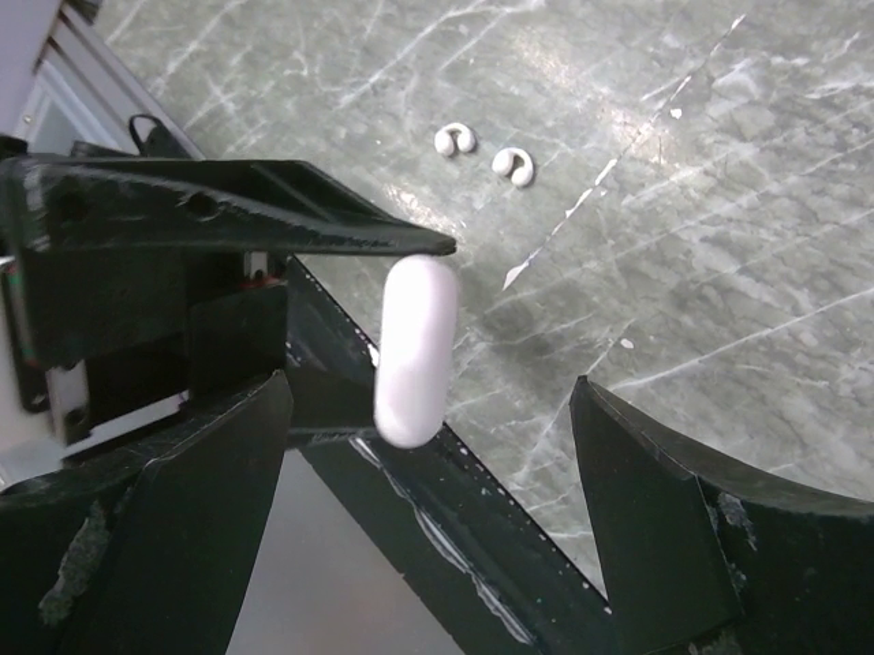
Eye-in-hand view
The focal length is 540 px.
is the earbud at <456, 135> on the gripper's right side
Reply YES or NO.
YES

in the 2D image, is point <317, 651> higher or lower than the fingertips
Lower

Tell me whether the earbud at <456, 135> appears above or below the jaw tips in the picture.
Above

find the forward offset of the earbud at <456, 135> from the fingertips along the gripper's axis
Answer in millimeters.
About 262 mm

